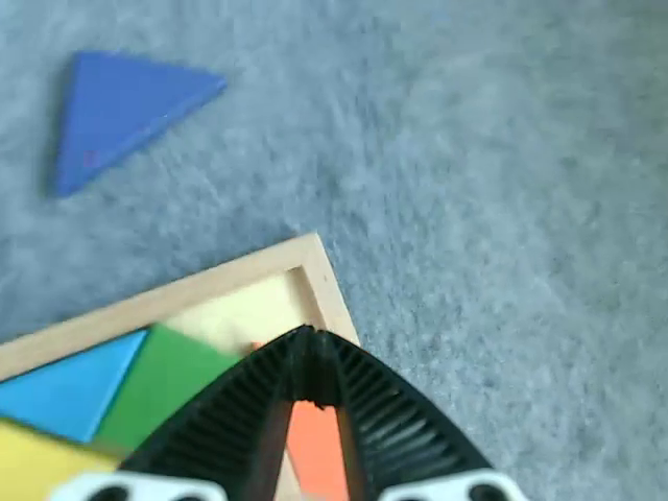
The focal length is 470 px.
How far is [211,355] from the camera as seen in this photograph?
5.70 inches

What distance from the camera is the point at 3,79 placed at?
0.478ft

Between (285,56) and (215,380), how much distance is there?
0.123 meters

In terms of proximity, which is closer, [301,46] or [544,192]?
[301,46]

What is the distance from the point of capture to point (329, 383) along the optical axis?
0.110m

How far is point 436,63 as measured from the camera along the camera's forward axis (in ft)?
0.631

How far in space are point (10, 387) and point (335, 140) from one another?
12.7 centimetres

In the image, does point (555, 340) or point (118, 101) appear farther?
point (555, 340)

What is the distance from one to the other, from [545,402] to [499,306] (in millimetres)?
43

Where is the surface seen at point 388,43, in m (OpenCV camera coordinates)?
(0.017, -0.082, 0.187)

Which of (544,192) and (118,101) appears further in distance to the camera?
(544,192)

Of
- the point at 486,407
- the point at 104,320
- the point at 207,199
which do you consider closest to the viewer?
the point at 104,320

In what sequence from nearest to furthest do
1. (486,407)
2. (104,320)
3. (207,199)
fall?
1. (104,320)
2. (207,199)
3. (486,407)

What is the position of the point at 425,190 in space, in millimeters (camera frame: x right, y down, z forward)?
(31, -24, 185)

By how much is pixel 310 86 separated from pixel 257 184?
0.043 meters

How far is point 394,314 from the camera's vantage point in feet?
0.573

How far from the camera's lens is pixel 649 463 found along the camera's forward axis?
0.201 metres

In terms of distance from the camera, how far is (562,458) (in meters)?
0.188

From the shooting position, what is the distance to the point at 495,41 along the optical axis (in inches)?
7.96

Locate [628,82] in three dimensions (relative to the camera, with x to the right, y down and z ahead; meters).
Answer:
(0.133, -0.079, 0.222)

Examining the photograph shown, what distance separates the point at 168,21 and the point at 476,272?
0.145 meters

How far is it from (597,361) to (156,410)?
17.2 cm

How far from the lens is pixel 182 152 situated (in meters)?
0.159
